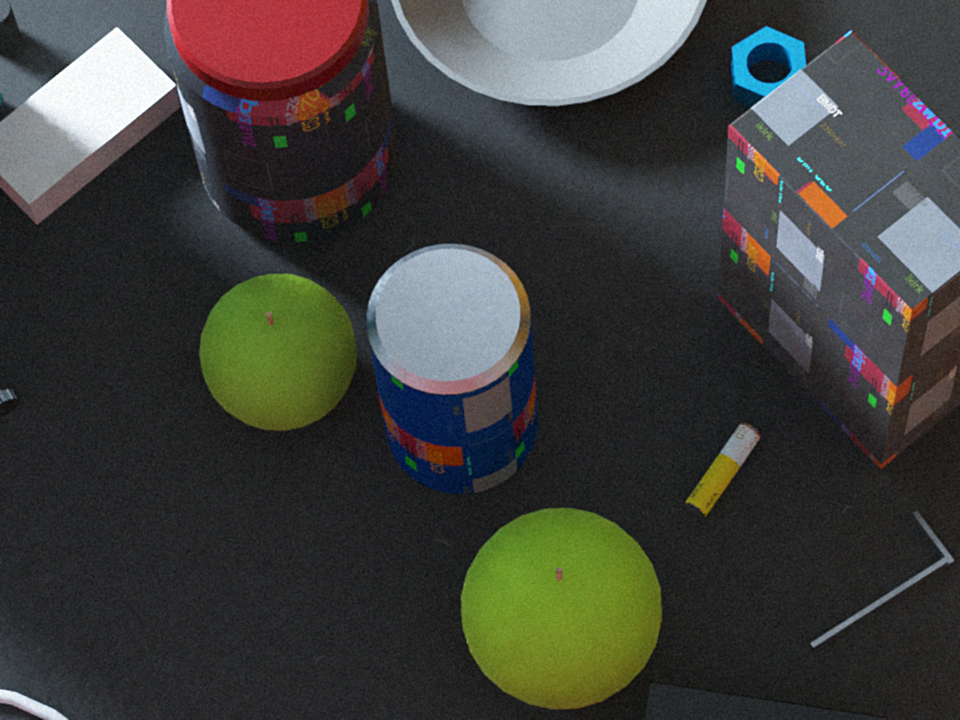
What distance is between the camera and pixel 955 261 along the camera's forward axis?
1.277 metres

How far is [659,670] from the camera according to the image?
139.4 cm

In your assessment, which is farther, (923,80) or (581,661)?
(923,80)

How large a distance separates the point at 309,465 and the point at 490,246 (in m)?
0.130

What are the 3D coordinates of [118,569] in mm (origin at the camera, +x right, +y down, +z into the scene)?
(-155, 90, 1422)

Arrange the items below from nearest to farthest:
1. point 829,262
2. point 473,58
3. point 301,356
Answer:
1. point 829,262
2. point 301,356
3. point 473,58

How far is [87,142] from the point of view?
147.8 centimetres

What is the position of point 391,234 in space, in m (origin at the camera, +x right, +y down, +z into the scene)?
(-0.039, -0.056, 1.478)

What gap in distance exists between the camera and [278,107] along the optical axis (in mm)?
1358

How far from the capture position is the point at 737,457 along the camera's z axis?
142.0cm

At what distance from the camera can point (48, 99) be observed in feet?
4.881

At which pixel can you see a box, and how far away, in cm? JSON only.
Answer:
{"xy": [849, 245], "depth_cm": 128.1}

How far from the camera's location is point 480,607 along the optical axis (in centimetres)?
134.3

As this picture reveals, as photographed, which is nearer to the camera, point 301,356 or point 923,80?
point 301,356

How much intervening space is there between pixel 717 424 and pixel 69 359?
0.286 m

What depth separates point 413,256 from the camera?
4.395 ft

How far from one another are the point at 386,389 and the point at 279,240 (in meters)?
0.148

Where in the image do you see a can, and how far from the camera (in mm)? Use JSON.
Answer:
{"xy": [454, 367], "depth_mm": 1319}

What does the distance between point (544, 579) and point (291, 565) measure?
138mm
